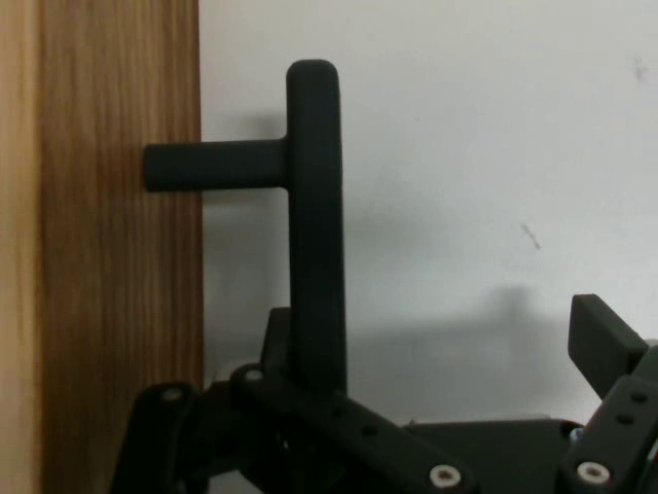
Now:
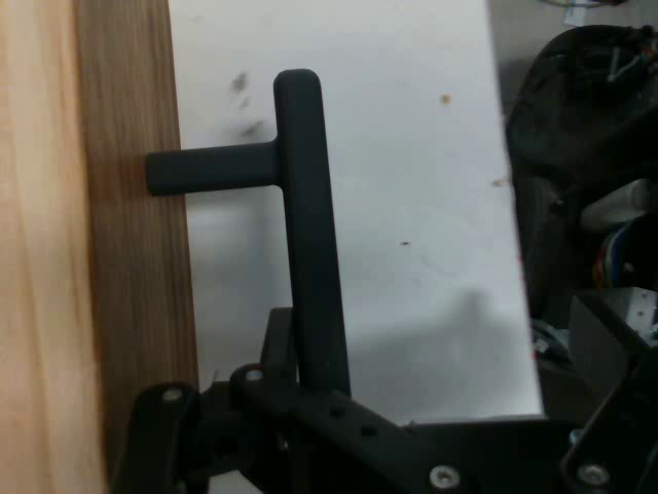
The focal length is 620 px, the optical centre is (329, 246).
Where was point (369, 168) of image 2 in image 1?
out of view
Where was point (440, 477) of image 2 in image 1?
on the gripper
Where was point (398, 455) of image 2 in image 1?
on the gripper
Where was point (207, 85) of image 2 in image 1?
out of view
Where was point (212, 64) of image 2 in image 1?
out of view
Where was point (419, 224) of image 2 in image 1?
out of view
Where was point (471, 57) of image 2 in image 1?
out of view
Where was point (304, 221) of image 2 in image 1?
moved
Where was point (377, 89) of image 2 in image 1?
out of view
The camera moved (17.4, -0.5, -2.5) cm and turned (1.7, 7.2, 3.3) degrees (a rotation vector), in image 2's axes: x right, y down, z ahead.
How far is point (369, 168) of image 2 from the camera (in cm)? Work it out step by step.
In image 1: out of view, so can't triangulate
Estimated depth ~ 23.8 cm
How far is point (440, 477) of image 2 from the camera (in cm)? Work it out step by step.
In image 1: it moves with the camera, so can't triangulate
Estimated depth ~ 9.6 cm
